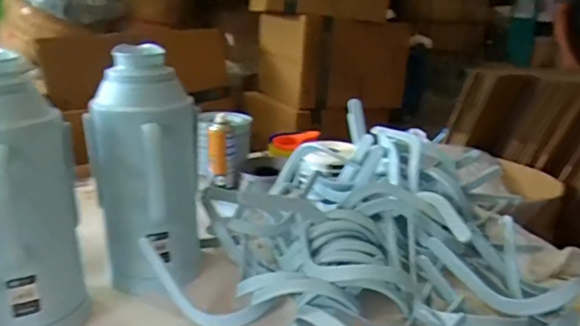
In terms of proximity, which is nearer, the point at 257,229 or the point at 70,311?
the point at 70,311

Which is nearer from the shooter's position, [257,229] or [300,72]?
[257,229]

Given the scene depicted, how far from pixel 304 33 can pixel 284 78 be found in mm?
357

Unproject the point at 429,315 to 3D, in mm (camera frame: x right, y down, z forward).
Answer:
(182, 199, 636)

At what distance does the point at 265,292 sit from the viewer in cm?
68.9

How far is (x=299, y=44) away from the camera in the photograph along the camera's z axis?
238.1 centimetres

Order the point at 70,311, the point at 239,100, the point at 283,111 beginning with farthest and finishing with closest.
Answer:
the point at 239,100, the point at 283,111, the point at 70,311

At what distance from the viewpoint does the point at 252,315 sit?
2.278 feet

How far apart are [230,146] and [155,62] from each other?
0.409 metres

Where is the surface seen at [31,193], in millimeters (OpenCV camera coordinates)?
(-321, 38, 606)

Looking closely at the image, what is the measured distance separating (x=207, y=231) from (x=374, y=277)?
1.124ft

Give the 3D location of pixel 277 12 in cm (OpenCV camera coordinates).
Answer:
(-6.3, -77.1, 250.0)

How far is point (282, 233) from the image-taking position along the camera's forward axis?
0.860 meters

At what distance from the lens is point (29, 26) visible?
2566 mm

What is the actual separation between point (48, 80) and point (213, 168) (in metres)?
1.406

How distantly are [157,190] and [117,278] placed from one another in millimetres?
187

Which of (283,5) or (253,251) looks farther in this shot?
(283,5)

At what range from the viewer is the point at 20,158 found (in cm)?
58.7

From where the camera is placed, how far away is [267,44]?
2.645 metres

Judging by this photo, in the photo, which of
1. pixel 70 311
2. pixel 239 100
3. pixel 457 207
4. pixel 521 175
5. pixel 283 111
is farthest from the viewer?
pixel 239 100

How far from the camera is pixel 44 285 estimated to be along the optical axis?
0.634m

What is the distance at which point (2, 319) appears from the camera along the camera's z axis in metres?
0.610

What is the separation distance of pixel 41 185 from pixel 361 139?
0.579 meters
